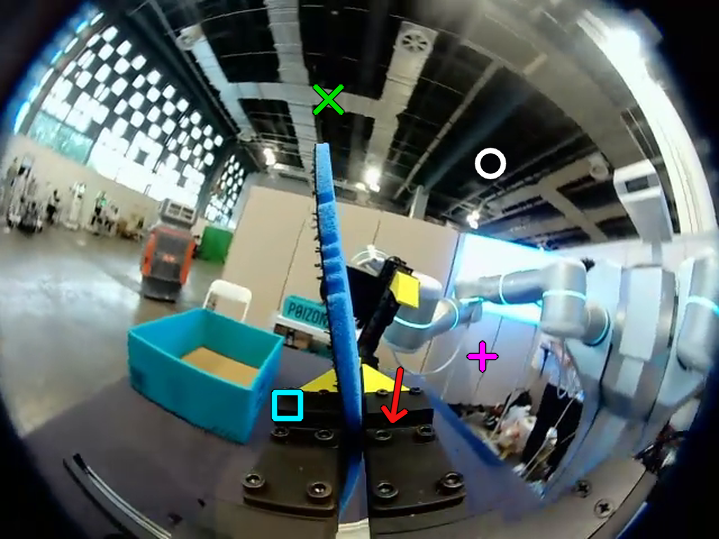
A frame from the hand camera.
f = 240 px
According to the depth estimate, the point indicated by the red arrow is 7.2 centimeters from the camera.
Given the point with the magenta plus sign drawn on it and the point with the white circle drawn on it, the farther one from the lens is the point with the white circle drawn on it.
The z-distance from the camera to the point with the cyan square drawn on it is 7.6 centimeters.
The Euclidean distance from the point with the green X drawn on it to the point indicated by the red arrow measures 567.7 centimeters.
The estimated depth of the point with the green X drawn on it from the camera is 414.1 centimeters.
